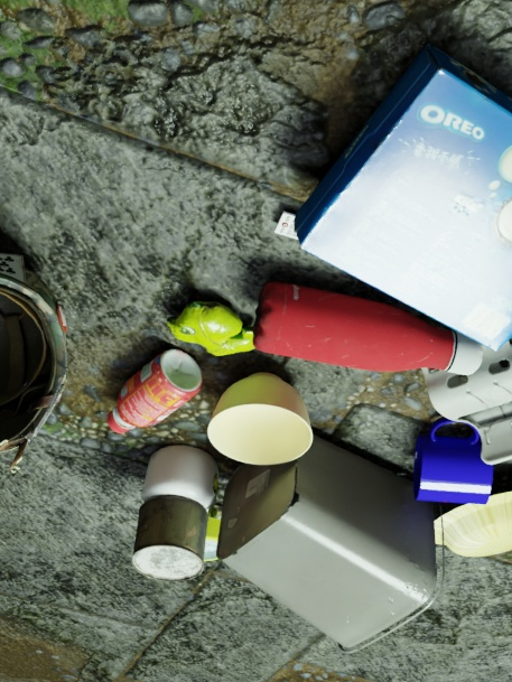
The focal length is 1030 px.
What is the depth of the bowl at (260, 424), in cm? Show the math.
Opposite edges: (207, 428), (312, 428)
Physical size parallel to the image plane: about 12.0 cm
Apparent size = 312 - 207 = 105 px
Distance from the camera = focal length * physical size / apparent size = 1030 * 12.0 / 105 = 117.7 cm
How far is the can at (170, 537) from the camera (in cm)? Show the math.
Opposite edges: (170, 495), (170, 579)
Physical size parallel to the image plane: about 10.6 cm
Apparent size = 579 - 495 = 84 px
Distance from the camera = focal length * physical size / apparent size = 1030 * 10.6 / 84 = 130.0 cm
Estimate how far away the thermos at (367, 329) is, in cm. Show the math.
Opposite edges: (257, 314), (482, 355)
Physical size parallel to the image plane: about 23.6 cm
Apparent size = sqrt((482 - 257)^2 + (355 - 314)^2) = 229 px
Distance from the camera = focal length * physical size / apparent size = 1030 * 23.6 / 229 = 106.1 cm
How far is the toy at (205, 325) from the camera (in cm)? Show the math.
Opposite edges: (179, 314), (255, 347)
Physical size parallel to the image plane: about 8.9 cm
Apparent size = sqrt((255 - 179)^2 + (347 - 314)^2) = 83 px
Distance from the camera = focal length * physical size / apparent size = 1030 * 8.9 / 83 = 110.4 cm
